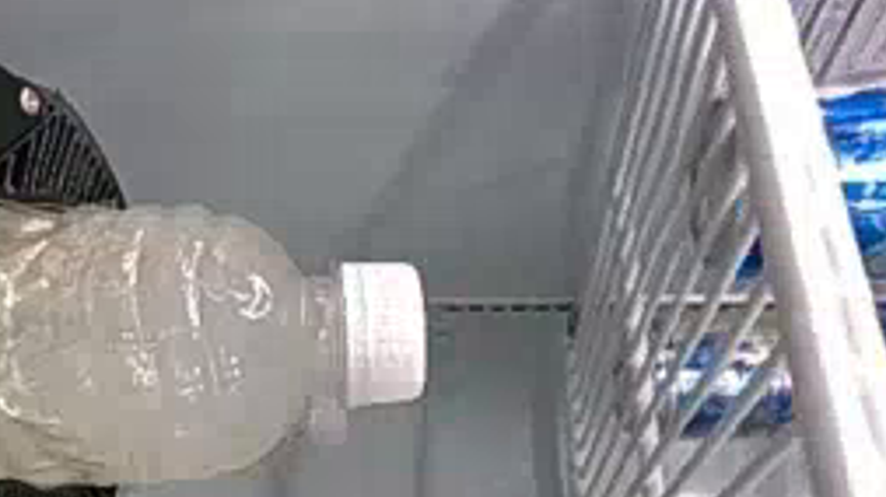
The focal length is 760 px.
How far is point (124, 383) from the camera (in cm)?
13.9
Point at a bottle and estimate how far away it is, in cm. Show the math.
Location: (106, 348)
Opposite edges: (82, 208), (82, 481)
Span in the image = 481 − 208 = 273 px
True span ≈ 5.4 cm
Distance from the camera = focal length × true span / span in the image = 760 × 5.4 / 273 = 15.0 cm
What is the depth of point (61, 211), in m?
0.154
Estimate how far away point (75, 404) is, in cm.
13.9
